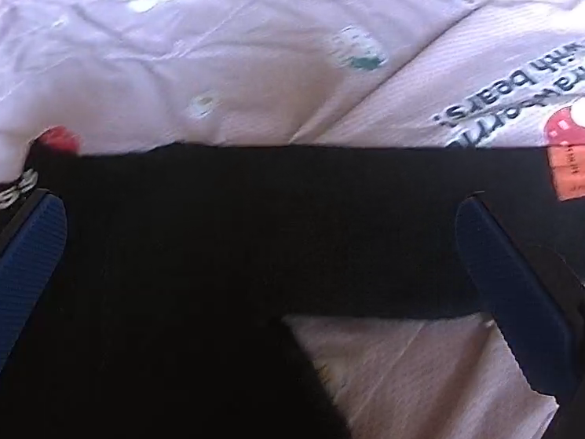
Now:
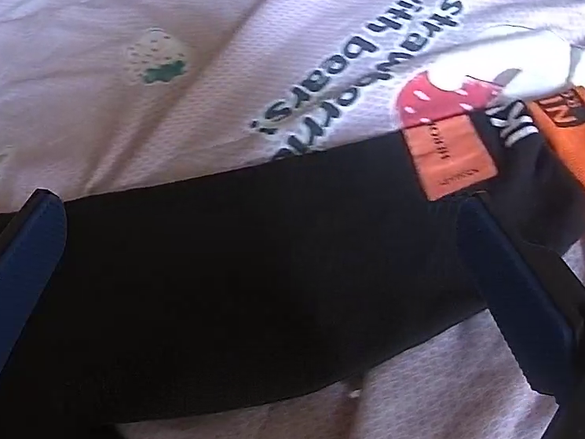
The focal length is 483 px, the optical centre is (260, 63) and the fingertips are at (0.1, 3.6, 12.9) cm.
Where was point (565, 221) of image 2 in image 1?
out of view
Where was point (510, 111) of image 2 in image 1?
out of view
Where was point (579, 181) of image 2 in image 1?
out of view
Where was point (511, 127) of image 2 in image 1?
out of view
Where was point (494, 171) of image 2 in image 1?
out of view
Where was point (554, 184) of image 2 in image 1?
out of view
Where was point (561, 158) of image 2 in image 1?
out of view
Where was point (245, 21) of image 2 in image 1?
[434, 38]
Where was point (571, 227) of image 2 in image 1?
out of view
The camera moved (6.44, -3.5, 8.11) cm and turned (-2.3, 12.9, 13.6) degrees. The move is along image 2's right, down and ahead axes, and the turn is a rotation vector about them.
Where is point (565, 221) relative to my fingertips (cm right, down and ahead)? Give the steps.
Match in image 1: out of view, so can't triangulate
Depth ≈ 19.6 cm
Right of the camera ≈ 15.2 cm
Down from the camera ≈ 7.9 cm
Offset = (right, down, depth) - fingertips = (15.2, 7.9, 19.6) - (0.1, 3.6, 12.9) = (15.1, 4.3, 6.7) cm
Would the fingertips close on that exact spot? no
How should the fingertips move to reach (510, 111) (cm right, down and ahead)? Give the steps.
Match in image 1: out of view, so can't triangulate
Depth ≈ 26.3 cm
Right of the camera ≈ 15.1 cm
Down from the camera ≈ 2.9 cm
Offset = (right, down, depth) - fingertips = (15.1, 2.9, 26.3) - (0.1, 3.6, 12.9) = (15.0, -0.7, 13.4) cm
Would the fingertips close on that exact spot? no
